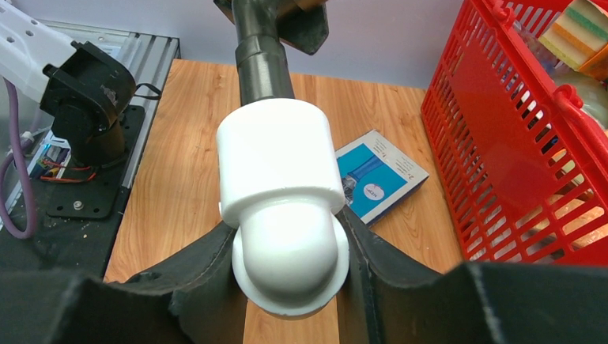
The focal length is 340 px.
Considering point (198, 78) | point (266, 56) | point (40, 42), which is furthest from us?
point (198, 78)

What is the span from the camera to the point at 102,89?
343mm

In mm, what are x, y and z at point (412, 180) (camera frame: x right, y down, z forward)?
(154, 12, 490)

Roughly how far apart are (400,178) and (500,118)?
0.148 m

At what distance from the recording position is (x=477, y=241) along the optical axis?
1.406 feet

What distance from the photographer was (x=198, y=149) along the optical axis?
49.0 cm

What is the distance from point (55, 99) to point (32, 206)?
119 millimetres

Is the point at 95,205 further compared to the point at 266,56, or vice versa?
the point at 95,205

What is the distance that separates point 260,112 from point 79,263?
362 millimetres

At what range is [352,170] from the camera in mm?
484

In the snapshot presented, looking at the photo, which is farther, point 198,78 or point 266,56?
point 198,78

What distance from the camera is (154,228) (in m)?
0.403

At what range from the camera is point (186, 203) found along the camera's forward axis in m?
0.432

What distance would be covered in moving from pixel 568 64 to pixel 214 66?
550 millimetres

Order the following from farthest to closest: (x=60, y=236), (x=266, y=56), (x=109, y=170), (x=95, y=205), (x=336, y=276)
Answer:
(x=109, y=170) > (x=95, y=205) > (x=60, y=236) > (x=266, y=56) > (x=336, y=276)

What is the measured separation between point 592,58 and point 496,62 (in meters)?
0.151

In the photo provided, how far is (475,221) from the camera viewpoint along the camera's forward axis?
1.408ft

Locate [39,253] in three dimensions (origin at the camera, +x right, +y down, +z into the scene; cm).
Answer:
(-28.6, 8.8, 35.3)

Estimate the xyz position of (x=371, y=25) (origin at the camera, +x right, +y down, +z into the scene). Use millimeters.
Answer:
(128, -277, 646)

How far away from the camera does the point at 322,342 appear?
1.181 feet

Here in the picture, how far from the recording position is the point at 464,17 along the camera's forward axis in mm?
492

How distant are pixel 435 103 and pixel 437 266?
27.4cm

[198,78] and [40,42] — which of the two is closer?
[40,42]
